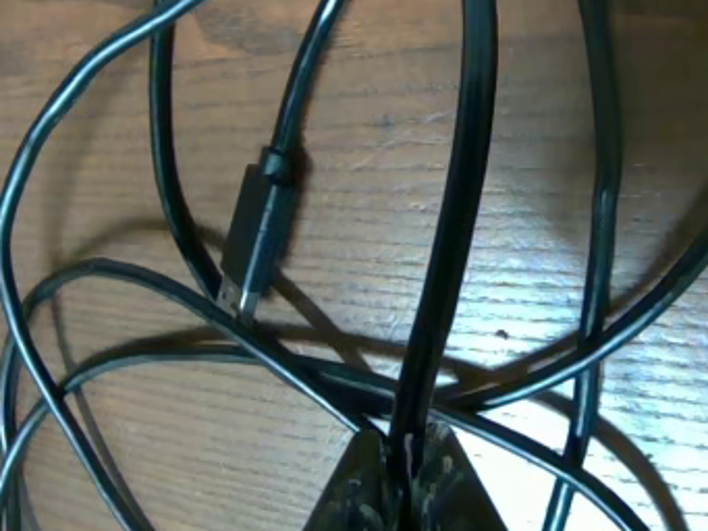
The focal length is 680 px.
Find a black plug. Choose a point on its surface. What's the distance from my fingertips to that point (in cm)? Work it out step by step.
Where the fingertips would meet: pixel (387, 499), depth ≈ 9.5 cm
Black plug: pixel (266, 196), depth ≈ 15.7 cm
Forward = object depth - fingertip depth = 15.7 - 9.5 = 6.2 cm
Right of the fingertips ≈ -2.8 cm
Down from the fingertips ≈ -4.8 cm
Straight-line distance = √(forward² + right² + down²) = √(6.2² + (-2.8)² + (-4.8)²) = 8.3 cm
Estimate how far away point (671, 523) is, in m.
0.143
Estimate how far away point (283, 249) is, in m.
0.167
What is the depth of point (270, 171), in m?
0.156
